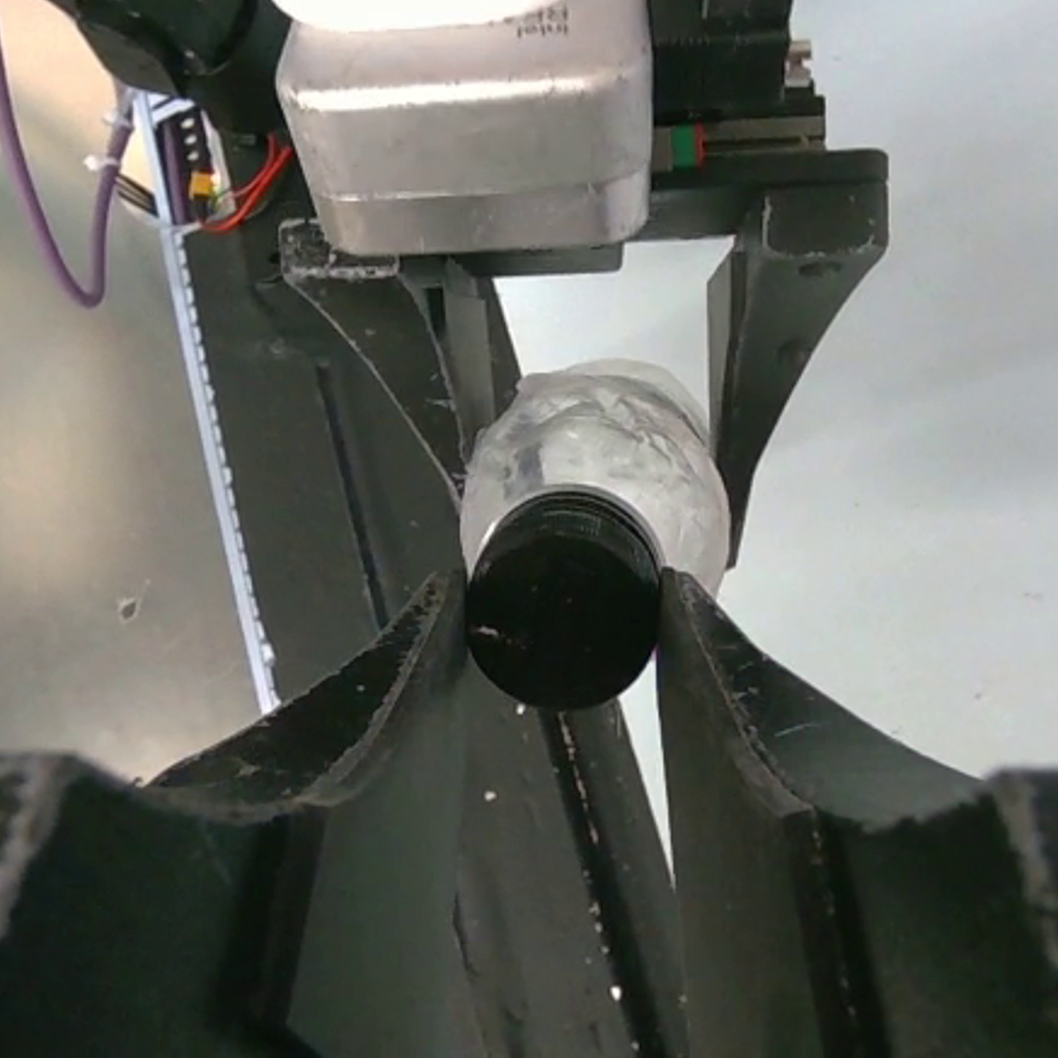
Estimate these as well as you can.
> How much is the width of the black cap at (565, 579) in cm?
roughly 2.5 centimeters
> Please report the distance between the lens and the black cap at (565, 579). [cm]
roughly 13.9 centimeters
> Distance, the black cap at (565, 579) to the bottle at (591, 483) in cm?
roughly 3.6 centimeters
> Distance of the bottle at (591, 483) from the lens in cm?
roughly 17.2 centimeters
